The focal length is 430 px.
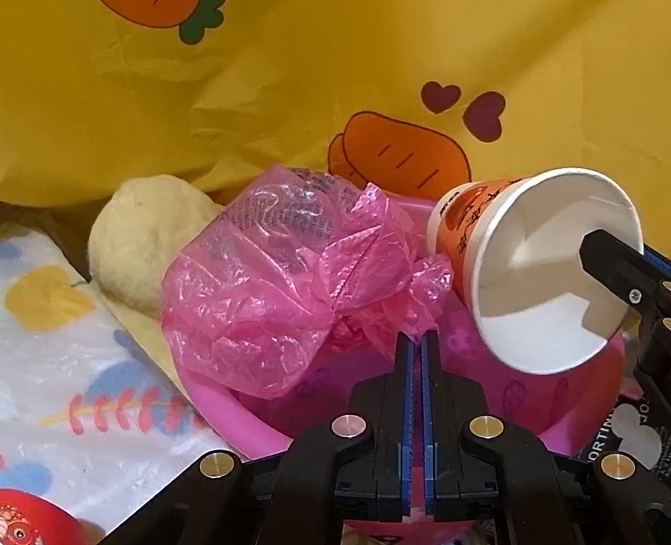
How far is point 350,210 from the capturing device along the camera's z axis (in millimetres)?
144

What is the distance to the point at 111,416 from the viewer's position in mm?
217

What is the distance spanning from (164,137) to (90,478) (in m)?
0.375

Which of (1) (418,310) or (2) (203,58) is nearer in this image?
(1) (418,310)

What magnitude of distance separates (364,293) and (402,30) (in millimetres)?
321

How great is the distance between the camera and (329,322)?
130 millimetres

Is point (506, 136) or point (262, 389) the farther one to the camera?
point (506, 136)

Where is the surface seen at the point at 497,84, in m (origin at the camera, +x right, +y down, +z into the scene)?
(0.141, -0.170, 0.332)

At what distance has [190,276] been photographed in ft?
0.490

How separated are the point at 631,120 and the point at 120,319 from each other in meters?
0.484

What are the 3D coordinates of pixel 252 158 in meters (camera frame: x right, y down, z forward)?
(-0.109, -0.142, 0.521)

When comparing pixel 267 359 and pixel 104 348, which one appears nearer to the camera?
pixel 267 359

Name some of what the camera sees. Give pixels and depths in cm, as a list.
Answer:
- crumpled pink plastic bag (285,285): 13.7 cm
- pink bin (230,410): 15.0 cm

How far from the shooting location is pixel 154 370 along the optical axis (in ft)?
0.832

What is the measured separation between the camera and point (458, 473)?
7.0 cm

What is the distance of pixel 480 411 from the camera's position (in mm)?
85

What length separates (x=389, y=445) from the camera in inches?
3.09

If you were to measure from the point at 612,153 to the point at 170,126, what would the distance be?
0.463 m
